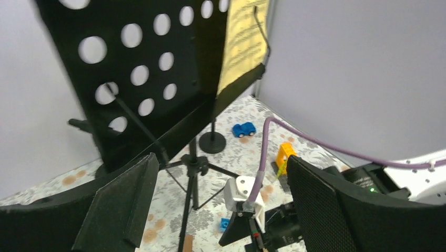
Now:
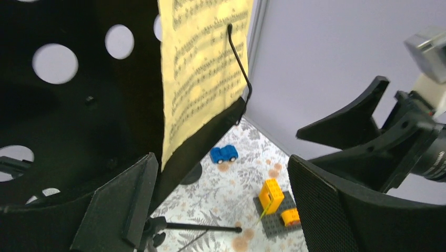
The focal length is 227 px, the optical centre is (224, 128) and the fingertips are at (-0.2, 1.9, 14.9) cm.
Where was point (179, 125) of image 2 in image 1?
[225, 71]
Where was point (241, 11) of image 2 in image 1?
out of view
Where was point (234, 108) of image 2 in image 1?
[256, 71]
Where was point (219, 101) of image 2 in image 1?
[247, 62]
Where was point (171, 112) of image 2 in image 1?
[225, 55]
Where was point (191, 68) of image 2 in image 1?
[234, 32]
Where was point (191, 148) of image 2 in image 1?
[230, 90]
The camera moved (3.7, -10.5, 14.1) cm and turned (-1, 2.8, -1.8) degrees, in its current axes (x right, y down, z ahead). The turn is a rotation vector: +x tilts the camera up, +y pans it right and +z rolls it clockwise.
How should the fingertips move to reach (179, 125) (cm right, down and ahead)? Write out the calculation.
In image 1: (225, 71)
Lens distortion: small
With the camera's turn undone = (225, 71) rotated by (1, -2.8, 1.8) degrees = (216, 67)
Disparity in y = 67 − 125 = -58 px
Pixels from centre = 67 − 128 = -61 px
Depth = (focal length × move down − pixels from centre × move ahead) ÷ disparity = (227 × (-10.5) − (-61) × 14.1) ÷ (-58) = (-2383.5 − (-860.1)) ÷ (-58) = -1523.4 ÷ (-58) = 26.3 cm
Right of the camera = (x − centre x) × depth ÷ focal length = (179 − 224) × 26.3 ÷ 227 = -5.2 cm
Down from the camera = (y − centre y) × depth ÷ focal length = (125 − 128) × 26.3 ÷ 227 = -0.3 cm
Offset = (right, down, depth) − fingertips = (-5.2, -0.3, 26.3) − (-0.2, 1.9, 14.9) = (-5.0, -2.2, 11.4) cm
Would the fingertips close on that exact spot? no
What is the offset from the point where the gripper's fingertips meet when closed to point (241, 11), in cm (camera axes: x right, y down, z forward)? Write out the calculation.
In image 1: out of view, so can't triangulate
Estimated depth ≈ 27.3 cm
Right of the camera ≈ 2.1 cm
Down from the camera ≈ -14.3 cm
Offset = (right, down, depth) − fingertips = (2.1, -14.3, 27.3) − (-0.2, 1.9, 14.9) = (2.3, -16.2, 12.4) cm
Would the fingertips close on that exact spot? no
